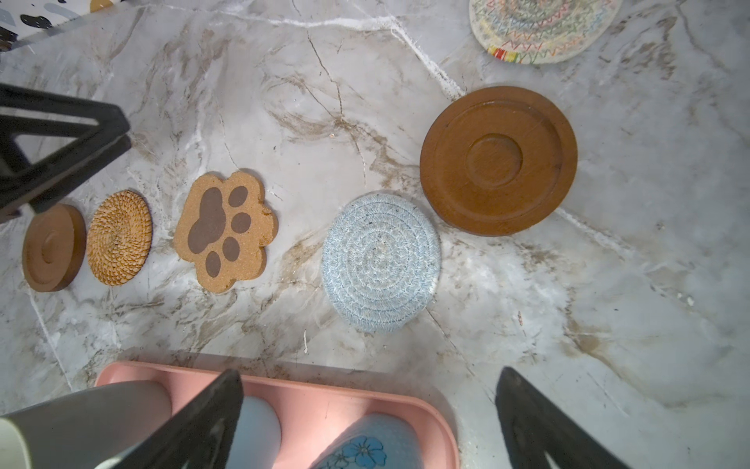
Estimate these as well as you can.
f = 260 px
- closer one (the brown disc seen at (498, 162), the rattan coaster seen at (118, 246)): The brown disc.
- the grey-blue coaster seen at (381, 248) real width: 0.101 metres.
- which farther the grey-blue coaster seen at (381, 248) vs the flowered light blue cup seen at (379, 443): The grey-blue coaster.
